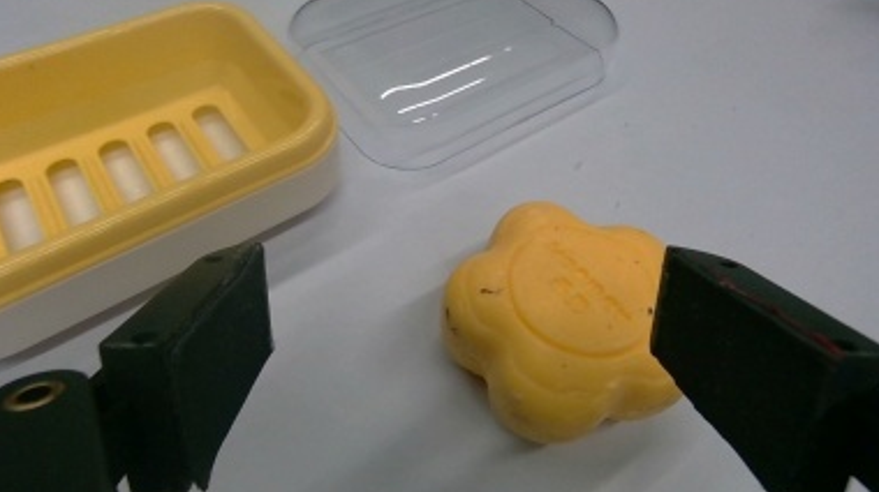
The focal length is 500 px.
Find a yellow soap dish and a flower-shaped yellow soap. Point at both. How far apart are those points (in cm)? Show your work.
Yellow soap dish: at (128, 144), depth ≈ 18.1 cm
Flower-shaped yellow soap: at (554, 294), depth ≈ 12.2 cm
Gap across the image ≈ 14.6 cm
Depth gap = 18.1 − 12.2 = 5.9 cm
Distance = √(gap across the image² + depth gap²) = √(14.6² + 5.9²) = 15.7 cm
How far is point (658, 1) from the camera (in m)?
0.270
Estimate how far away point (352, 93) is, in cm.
21.6
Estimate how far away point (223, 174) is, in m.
0.139
